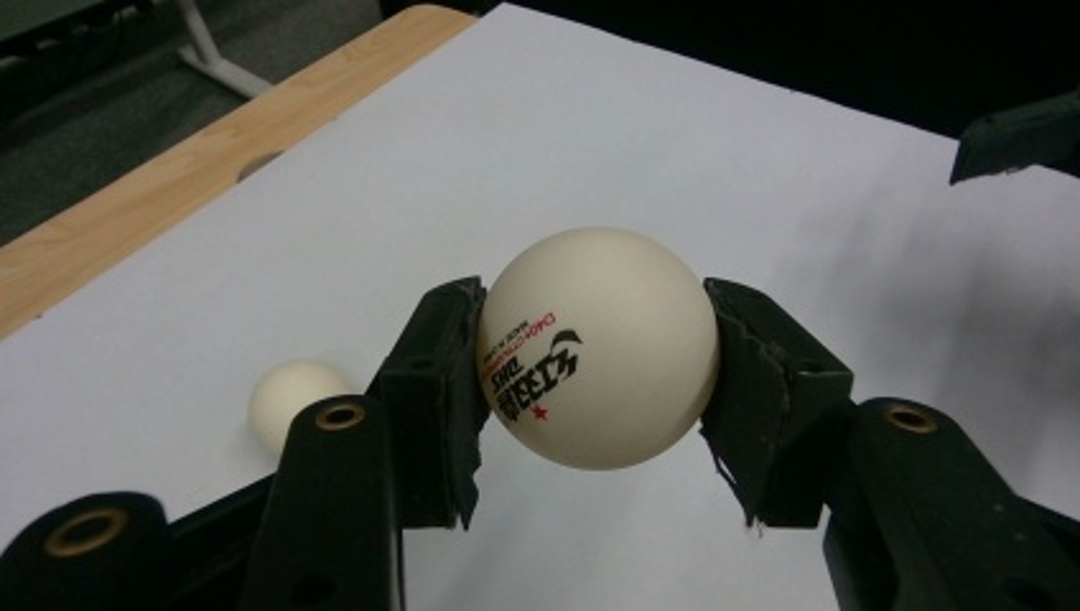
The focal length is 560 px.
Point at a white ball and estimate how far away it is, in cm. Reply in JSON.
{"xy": [597, 337], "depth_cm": 6.7}
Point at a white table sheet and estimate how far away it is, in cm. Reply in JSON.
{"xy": [554, 128], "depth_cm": 36.8}
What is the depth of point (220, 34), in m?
1.690
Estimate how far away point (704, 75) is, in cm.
40.6
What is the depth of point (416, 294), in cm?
28.4
